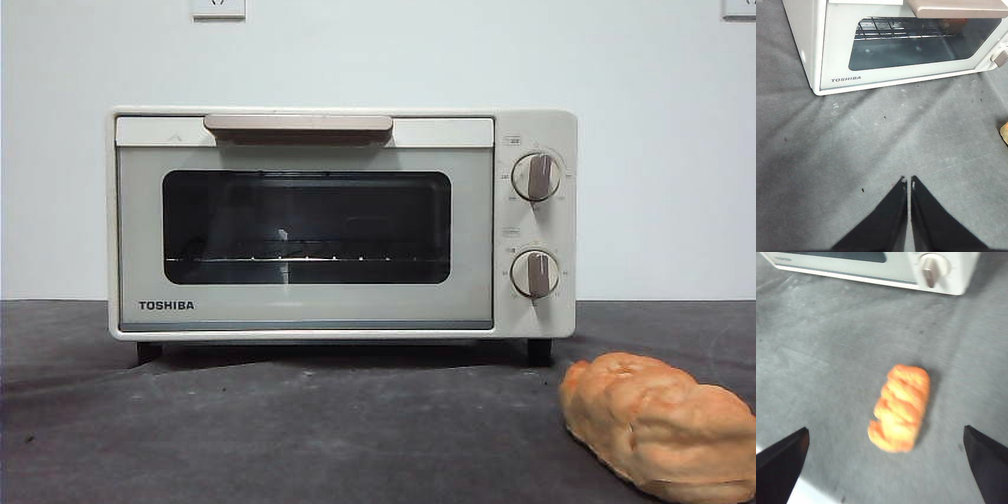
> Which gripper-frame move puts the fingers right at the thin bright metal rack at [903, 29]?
1.2cm to the left, 8.6cm up and 38.3cm forward, gripper frame.
